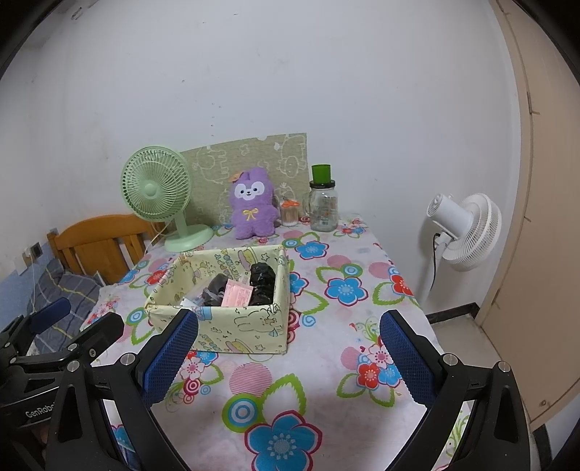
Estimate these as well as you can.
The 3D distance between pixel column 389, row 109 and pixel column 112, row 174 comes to 42 in.
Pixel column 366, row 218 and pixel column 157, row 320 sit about 28 in from each other.
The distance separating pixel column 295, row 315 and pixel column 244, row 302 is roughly 4 in.
